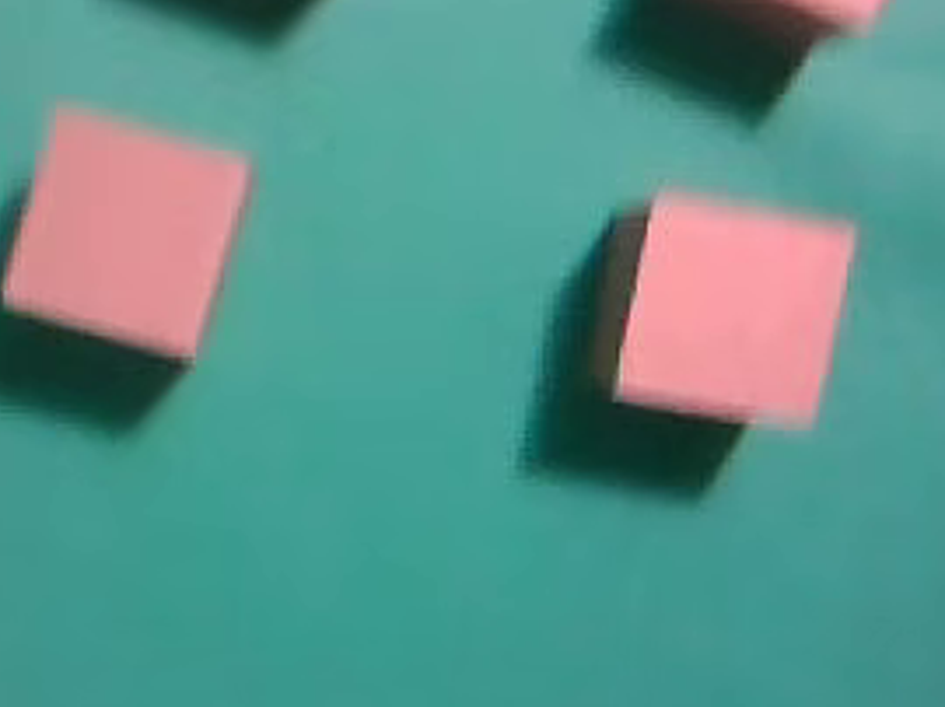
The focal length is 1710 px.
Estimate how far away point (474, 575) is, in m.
0.299
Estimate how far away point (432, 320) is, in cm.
29.9
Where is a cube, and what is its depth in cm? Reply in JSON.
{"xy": [131, 225], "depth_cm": 26.9}
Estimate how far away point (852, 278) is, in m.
0.305
